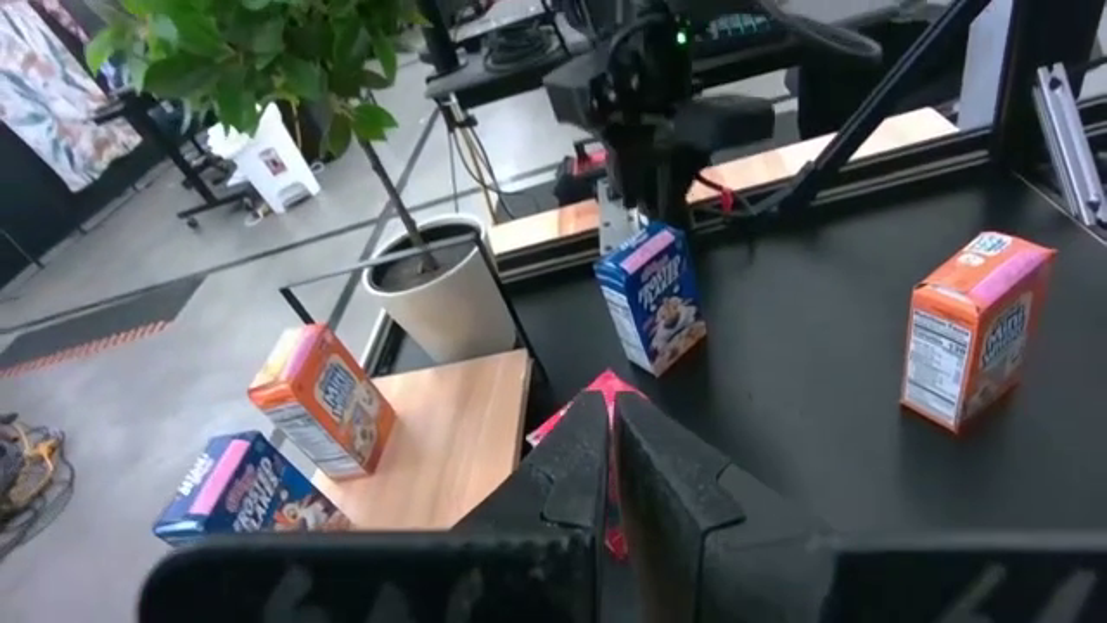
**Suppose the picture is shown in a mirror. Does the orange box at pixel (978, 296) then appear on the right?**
no

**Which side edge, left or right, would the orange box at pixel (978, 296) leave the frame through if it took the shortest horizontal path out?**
right

